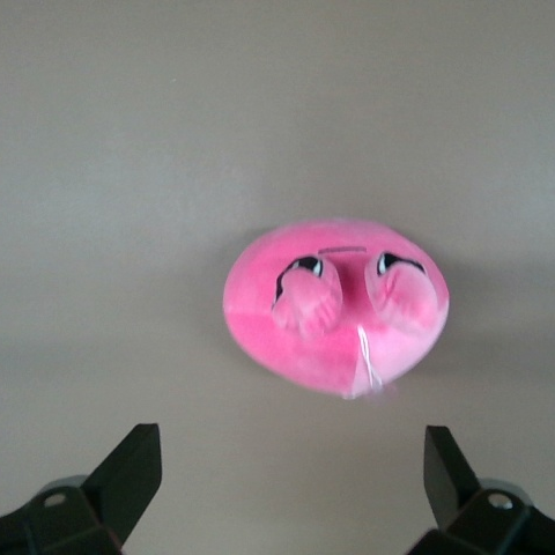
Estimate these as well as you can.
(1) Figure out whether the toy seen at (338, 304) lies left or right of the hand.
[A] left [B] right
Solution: B
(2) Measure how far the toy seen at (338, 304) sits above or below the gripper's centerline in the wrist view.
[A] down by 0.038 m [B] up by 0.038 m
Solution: B
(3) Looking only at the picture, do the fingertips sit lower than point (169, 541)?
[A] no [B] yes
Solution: A
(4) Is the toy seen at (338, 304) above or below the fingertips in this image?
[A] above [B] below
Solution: A
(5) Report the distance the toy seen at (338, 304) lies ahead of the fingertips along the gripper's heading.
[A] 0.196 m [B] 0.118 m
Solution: B
